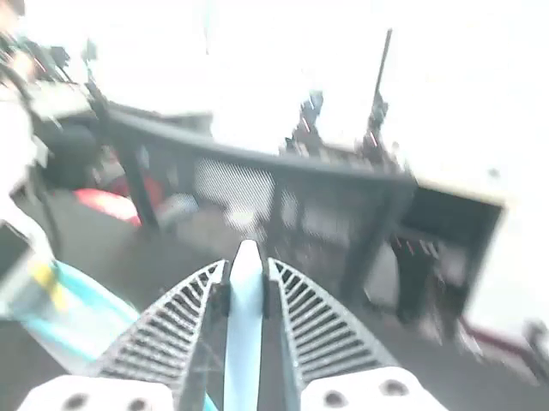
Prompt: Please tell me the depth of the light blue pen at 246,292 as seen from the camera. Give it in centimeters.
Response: 12.4

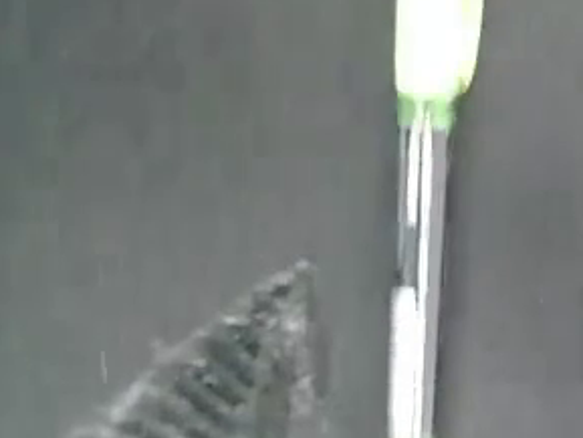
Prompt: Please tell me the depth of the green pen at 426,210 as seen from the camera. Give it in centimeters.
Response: 17.7

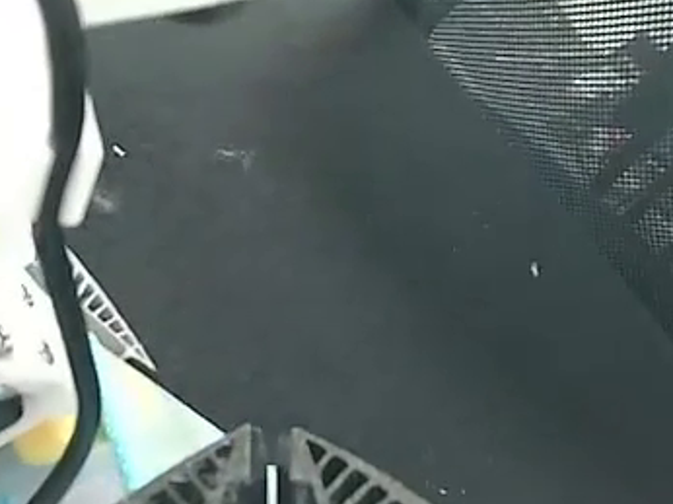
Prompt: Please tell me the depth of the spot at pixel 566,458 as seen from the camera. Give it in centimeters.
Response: 42.3

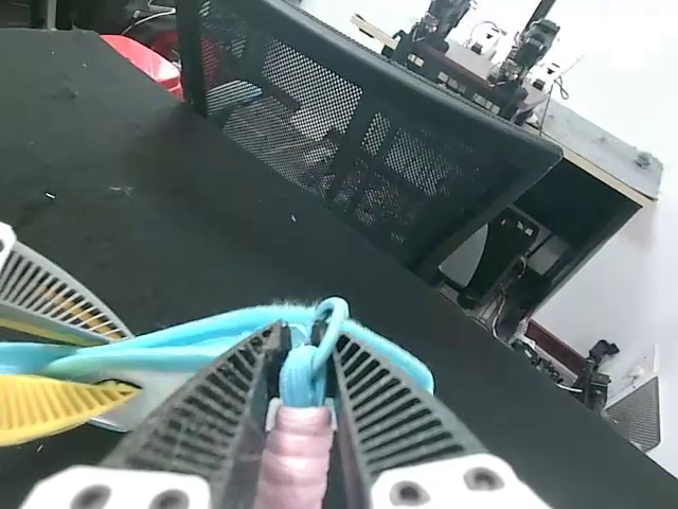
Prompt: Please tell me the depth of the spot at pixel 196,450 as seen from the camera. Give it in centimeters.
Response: 8.4

